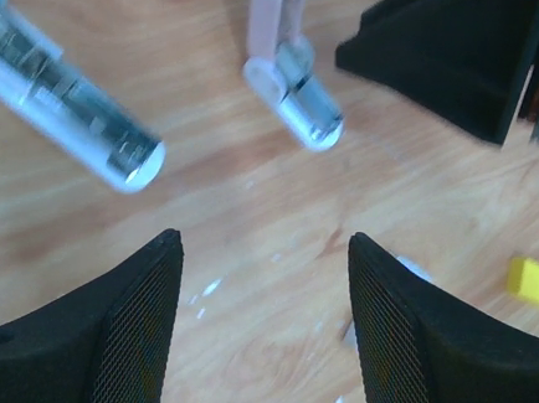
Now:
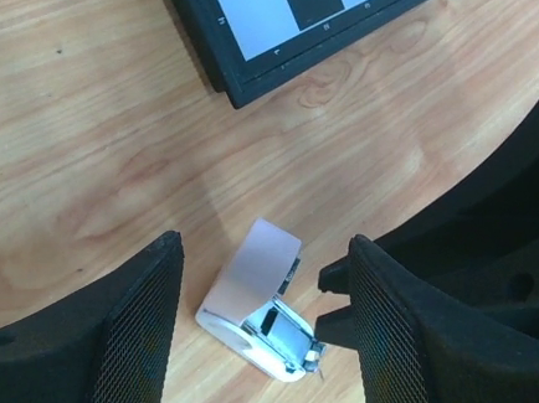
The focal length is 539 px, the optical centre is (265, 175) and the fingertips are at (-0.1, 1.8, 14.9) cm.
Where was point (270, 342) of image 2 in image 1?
[299, 101]
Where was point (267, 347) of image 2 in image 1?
[297, 105]
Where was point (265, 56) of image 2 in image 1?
out of view
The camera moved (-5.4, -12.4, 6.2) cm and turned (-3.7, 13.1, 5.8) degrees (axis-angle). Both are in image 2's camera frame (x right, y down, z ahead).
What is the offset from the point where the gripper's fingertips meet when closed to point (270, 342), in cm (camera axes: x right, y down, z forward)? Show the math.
In image 1: (299, 101)
Lens distortion: small
Corrected for the turn = (299, 101) rotated by (3.7, -13.1, -5.8) degrees = (165, 67)
Shift in y = 67 - 342 = -275 px
Pixels from centre = 67 - 175 = -108 px
Depth = (focal length * move down - pixels from centre * move ahead) / shift = (539 * (-12.4) - (-108) * 6.2) / (-275) = (-6683.6 - (-669.6)) / (-275) = -6014 / (-275) = 21.9 cm
Right of the camera = (x - centre x) * depth / focal length = (270 - 265) * 21.9 / 539 = 0.2 cm
Down from the camera = (y - centre y) * depth / focal length = (342 - 175) * 21.9 / 539 = 6.8 cm
From the fingertips = (right, down, depth) - fingertips = (0.2, 6.8, 21.9) - (-0.1, 1.8, 14.9) = (0.3, 5.0, 7.0) cm
Between the fingers? no
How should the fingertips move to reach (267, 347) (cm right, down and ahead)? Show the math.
In image 1: (297, 105)
Lens distortion: small
Corrected for the turn = (297, 105) rotated by (3.7, -13.1, -5.8) degrees = (163, 71)
Shift in y = 71 - 347 = -276 px
Pixels from centre = 71 - 175 = -104 px
Depth = (focal length * move down - pixels from centre * move ahead) / shift = (539 * (-12.4) - (-104) * 6.2) / (-276) = (-6683.6 - (-644.8)) / (-276) = -6038.8 / (-276) = 21.9 cm
Right of the camera = (x - centre x) * depth / focal length = (267 - 265) * 21.9 / 539 = 0.1 cm
Down from the camera = (y - centre y) * depth / focal length = (347 - 175) * 21.9 / 539 = 7.0 cm
From the fingertips = (right, down, depth) - fingertips = (0.1, 7.0, 21.9) - (-0.1, 1.8, 14.9) = (0.2, 5.2, 7.0) cm
Between the fingers? no
